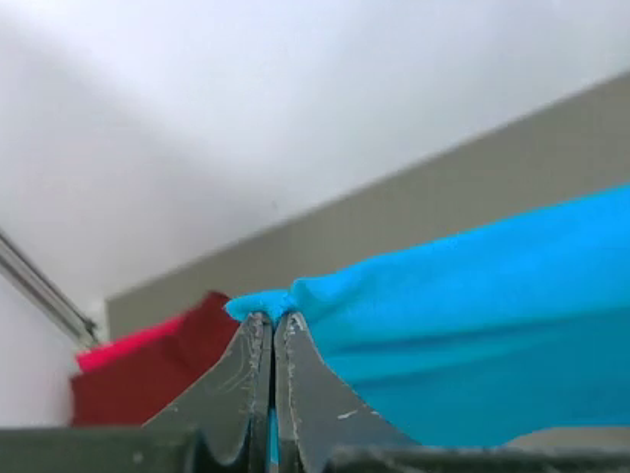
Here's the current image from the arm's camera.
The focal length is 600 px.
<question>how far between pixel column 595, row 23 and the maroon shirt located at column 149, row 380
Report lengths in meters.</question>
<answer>Around 0.750 meters</answer>
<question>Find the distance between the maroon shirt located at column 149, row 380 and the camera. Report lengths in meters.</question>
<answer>Around 0.717 meters</answer>
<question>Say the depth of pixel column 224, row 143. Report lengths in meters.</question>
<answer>Around 0.767 meters</answer>
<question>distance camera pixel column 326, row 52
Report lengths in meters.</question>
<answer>Around 0.728 meters</answer>
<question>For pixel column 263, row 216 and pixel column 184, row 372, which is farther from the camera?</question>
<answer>Pixel column 263, row 216</answer>
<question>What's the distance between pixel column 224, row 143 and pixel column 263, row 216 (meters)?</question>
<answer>Around 0.146 meters</answer>
